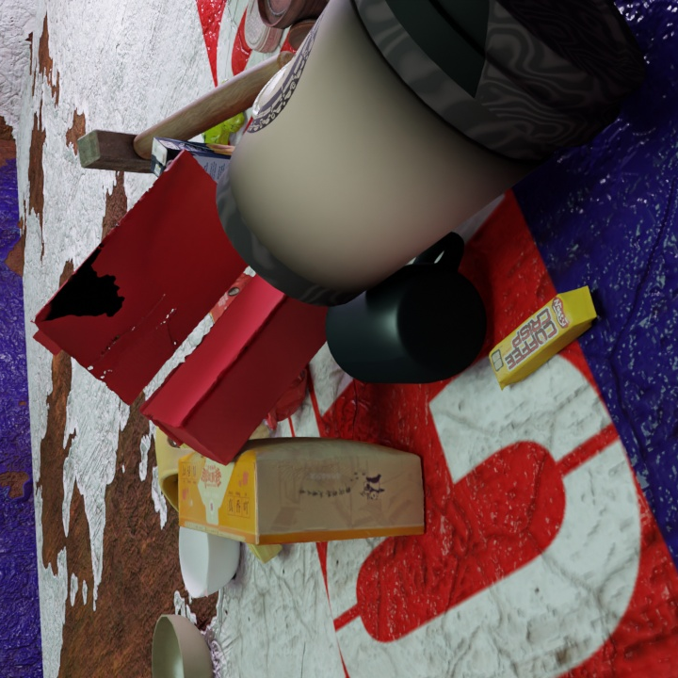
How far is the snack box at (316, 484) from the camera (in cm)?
73.5
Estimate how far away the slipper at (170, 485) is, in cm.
98.0
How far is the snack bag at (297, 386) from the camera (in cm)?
91.0
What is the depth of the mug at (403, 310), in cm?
62.9
